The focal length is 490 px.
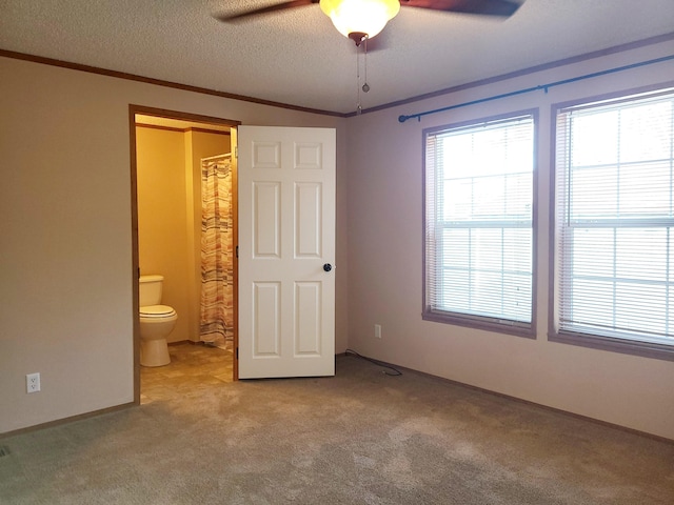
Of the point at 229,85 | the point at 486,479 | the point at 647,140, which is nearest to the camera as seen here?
the point at 486,479

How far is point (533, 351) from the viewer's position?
3.41 meters

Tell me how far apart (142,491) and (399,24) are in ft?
8.84

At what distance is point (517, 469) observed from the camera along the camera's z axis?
2.54m

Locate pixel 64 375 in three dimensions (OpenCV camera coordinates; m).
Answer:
(-1.79, 0.81, 3.22)

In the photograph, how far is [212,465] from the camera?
260 centimetres

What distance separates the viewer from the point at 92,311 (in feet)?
10.9

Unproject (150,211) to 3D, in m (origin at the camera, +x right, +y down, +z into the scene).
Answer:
(-1.97, -0.43, 5.16)

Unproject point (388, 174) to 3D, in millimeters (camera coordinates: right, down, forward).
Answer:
(458, -704, 4398)

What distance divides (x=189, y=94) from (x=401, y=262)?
2217mm

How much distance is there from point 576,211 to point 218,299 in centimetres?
357

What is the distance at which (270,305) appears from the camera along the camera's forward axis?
13.3 ft

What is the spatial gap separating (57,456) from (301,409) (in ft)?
4.83

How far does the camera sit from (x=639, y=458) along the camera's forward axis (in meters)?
2.66

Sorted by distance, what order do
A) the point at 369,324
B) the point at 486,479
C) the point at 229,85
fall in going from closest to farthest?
1. the point at 486,479
2. the point at 229,85
3. the point at 369,324

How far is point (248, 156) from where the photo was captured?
3973mm

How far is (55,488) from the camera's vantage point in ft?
7.89

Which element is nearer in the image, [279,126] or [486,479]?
[486,479]

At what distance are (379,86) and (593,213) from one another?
5.94 ft

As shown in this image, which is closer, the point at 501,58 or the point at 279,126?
the point at 501,58

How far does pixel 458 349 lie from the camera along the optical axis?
153 inches

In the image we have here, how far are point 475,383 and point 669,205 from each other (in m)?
1.80

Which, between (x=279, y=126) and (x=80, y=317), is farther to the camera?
(x=279, y=126)
